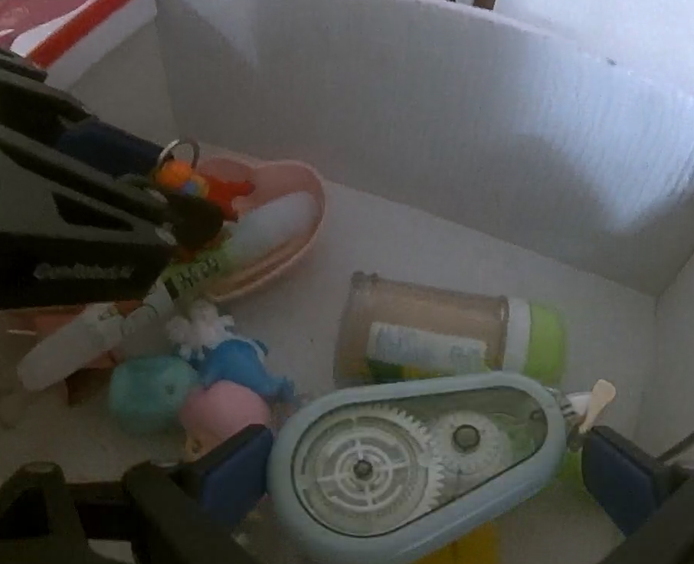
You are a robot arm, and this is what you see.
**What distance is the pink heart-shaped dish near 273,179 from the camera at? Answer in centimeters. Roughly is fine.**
About 25 cm

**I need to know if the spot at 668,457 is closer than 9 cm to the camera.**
No

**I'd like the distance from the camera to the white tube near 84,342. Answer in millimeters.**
About 191 mm

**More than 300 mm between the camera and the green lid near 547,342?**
No

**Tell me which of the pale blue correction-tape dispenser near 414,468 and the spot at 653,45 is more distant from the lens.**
The spot at 653,45

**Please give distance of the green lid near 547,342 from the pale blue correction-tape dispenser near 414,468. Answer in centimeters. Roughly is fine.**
About 8 cm

